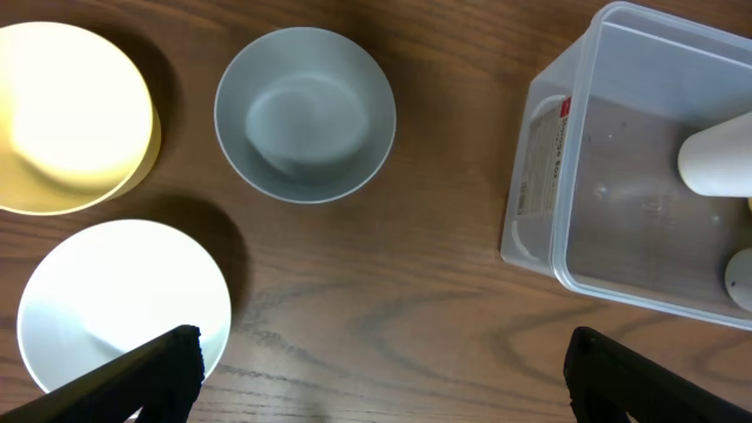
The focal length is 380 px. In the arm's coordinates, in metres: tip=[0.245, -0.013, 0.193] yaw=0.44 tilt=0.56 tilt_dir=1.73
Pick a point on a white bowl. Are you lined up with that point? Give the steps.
White bowl: pixel (126, 282)
Going straight down, the gripper lands at: (331, 276)
Error right in the image ≈ -0.146 m
Error up in the image ≈ -0.003 m
Image right, in the arm's axes = (cos(yaw), sin(yaw)) = (cos(0.44), sin(0.44)) = (0.905, 0.426)
Image up, in the arm's axes = (-sin(yaw), cos(yaw)) = (-0.426, 0.905)
Move = error right · image right + error up · image up = -0.146 · (0.905, 0.426) + (-0.003) · (-0.426, 0.905) = (-0.131, -0.065) m
Goal = tip + move = (0.245, -0.013) + (-0.131, -0.065) = (0.114, -0.078) m
Distance to move = √((-0.131)² + (-0.065)²) = 0.146 m
Lined up (within 0.02 m)? 0.146 ≥ 0.02, so no
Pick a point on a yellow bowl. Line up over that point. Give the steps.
Yellow bowl: pixel (79, 121)
Going straight down, the gripper lands at: (331, 276)
Error right in the image ≈ -0.184 m
Error up in the image ≈ 0.112 m
Image right, in the arm's axes = (cos(yaw), sin(yaw)) = (cos(0.44), sin(0.44)) = (0.905, 0.426)
Image up, in the arm's axes = (-sin(yaw), cos(yaw)) = (-0.426, 0.905)
Move = error right · image right + error up · image up = -0.184 · (0.905, 0.426) + 0.112 · (-0.426, 0.905) = (-0.214, 0.023) m
Goal = tip + move = (0.245, -0.013) + (-0.214, 0.023) = (0.031, 0.010) m
Distance to move = √((-0.214)² + 0.023²) = 0.215 m
Lined up before moving (within 0.02 m)? 0.215 ≥ 0.02, so no
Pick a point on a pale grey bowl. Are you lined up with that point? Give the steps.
Pale grey bowl: pixel (307, 112)
Going straight down, the gripper lands at: (331, 276)
Error right in the image ≈ -0.020 m
Error up in the image ≈ 0.128 m
Image right, in the arm's axes = (cos(yaw), sin(yaw)) = (cos(0.44), sin(0.44)) = (0.905, 0.426)
Image up, in the arm's axes = (-sin(yaw), cos(yaw)) = (-0.426, 0.905)
Move = error right · image right + error up · image up = -0.020 · (0.905, 0.426) + 0.128 · (-0.426, 0.905) = (-0.073, 0.107) m
Goal = tip + move = (0.245, -0.013) + (-0.073, 0.107) = (0.172, 0.094) m
Distance to move = √((-0.073)² + 0.107²) = 0.130 m
Lined up (within 0.02 m)? 0.130 ≥ 0.02, so no
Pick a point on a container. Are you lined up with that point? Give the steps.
Container: pixel (612, 229)
Going straight down, the gripper lands at: (331, 276)
Error right in the image ≈ 0.246 m
Error up in the image ≈ 0.039 m
Image right, in the arm's axes = (cos(yaw), sin(yaw)) = (cos(0.44), sin(0.44)) = (0.905, 0.426)
Image up, in the arm's axes = (-sin(yaw), cos(yaw)) = (-0.426, 0.905)
Move = error right · image right + error up · image up = 0.246 · (0.905, 0.426) + 0.039 · (-0.426, 0.905) = (0.206, 0.140) m
Goal = tip + move = (0.245, -0.013) + (0.206, 0.140) = (0.451, 0.127) m
Distance to move = √(0.206² + 0.140²) = 0.249 m
Lined up (within 0.02 m)? 0.249 ≥ 0.02, so no
